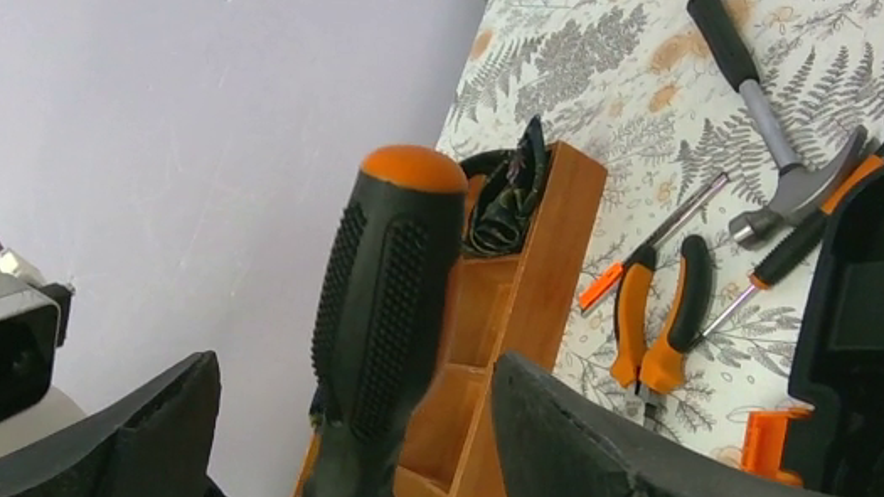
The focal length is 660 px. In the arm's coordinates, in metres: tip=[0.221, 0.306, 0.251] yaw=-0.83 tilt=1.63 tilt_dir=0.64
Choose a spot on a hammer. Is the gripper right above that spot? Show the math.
Hammer: at (805, 187)
Going straight down, the gripper lands at: (353, 369)
Offset right in the picture ~ 0.052 m
Offset up in the picture ~ 0.173 m
Picture right, in the arm's axes = (cos(yaw), sin(yaw)) = (cos(-0.83), sin(-0.83)) = (0.675, -0.738)
Picture up, in the arm's axes = (-sin(yaw), cos(yaw)) = (0.738, 0.675)
Move = offset right * picture right + offset up * picture up = 0.052 * (0.675, -0.738) + 0.173 * (0.738, 0.675) = (0.163, 0.078) m
Goal = tip + move = (0.221, 0.306) + (0.163, 0.078) = (0.384, 0.384) m
Length of the move = sqrt(0.163**2 + 0.078**2) = 0.181 m
Lined up (within 0.02 m)? 0.181 >= 0.02, so no
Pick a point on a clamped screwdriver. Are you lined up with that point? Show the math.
Clamped screwdriver: at (389, 292)
Going straight down, the gripper lands at: (353, 369)
Offset right in the picture ~ 0.025 m
Offset up in the picture ~ 0.000 m
Picture right, in the arm's axes = (cos(yaw), sin(yaw)) = (cos(-0.83), sin(-0.83)) = (0.675, -0.738)
Picture up, in the arm's axes = (-sin(yaw), cos(yaw)) = (0.738, 0.675)
Move = offset right * picture right + offset up * picture up = 0.025 * (0.675, -0.738) + 0.000 * (0.738, 0.675) = (0.017, -0.018) m
Goal = tip + move = (0.221, 0.306) + (0.017, -0.018) = (0.238, 0.288) m
Length of the move = sqrt(0.017**2 + (-0.018)**2) = 0.025 m
Lined up (within 0.02 m)? 0.025 >= 0.02, so no
